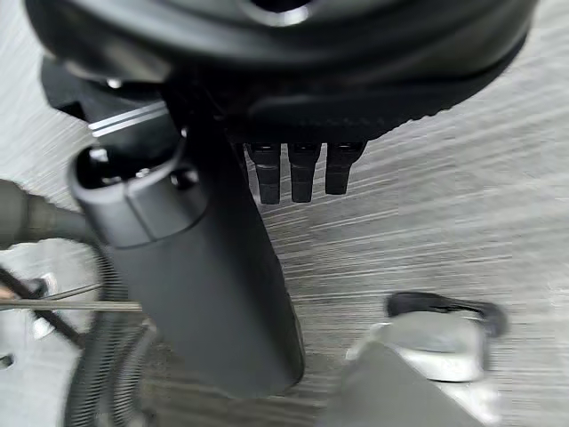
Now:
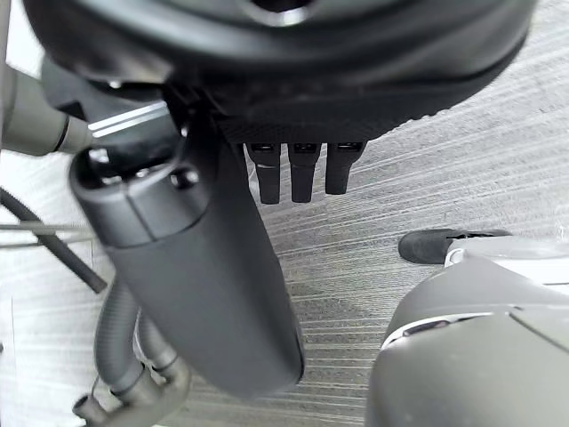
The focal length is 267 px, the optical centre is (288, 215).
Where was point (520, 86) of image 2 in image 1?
[513, 149]
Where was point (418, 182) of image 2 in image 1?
[405, 242]
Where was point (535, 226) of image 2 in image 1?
[526, 299]
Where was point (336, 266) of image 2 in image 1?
[322, 320]
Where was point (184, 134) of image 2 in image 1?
on the gripper
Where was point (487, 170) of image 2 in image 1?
[476, 235]
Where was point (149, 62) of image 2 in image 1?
on the gripper
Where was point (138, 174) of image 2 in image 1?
on the gripper
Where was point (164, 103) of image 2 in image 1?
on the gripper
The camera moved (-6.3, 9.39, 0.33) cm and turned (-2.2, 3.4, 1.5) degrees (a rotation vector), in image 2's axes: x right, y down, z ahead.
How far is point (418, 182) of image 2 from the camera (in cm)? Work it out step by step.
Same point in image 1: (405, 242)
Lens distortion: small
Corrected for the turn = (405, 242) rotated by (2.2, -3.4, -1.5) degrees = (387, 228)
Shift in y = 228 − 182 = 46 px
Pixels from centre = 228 − 215 = 13 px
Depth = (focal length × move down − pixels from centre × move ahead) / shift = (267 × 9.39 − 13 × 0.33) / 46 = (2507.13 − 4.29) / 46 = 2502.84 / 46 = 54.4 cm
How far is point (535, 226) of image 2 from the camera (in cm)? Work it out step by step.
Same point in image 1: (526, 299)
Lens distortion: small
Corrected for the turn = (526, 299) rotated by (2.2, -3.4, -1.5) degrees = (499, 278)
Shift in y = 278 − 226 = 52 px
Pixels from centre = 278 − 215 = 63 px
Depth = (focal length × move down − pixels from centre × move ahead) / shift = (267 × 9.39 − 63 × 0.33) / 52 = (2507.13 − 20.79) / 52 = 2486.34 / 52 = 47.8 cm
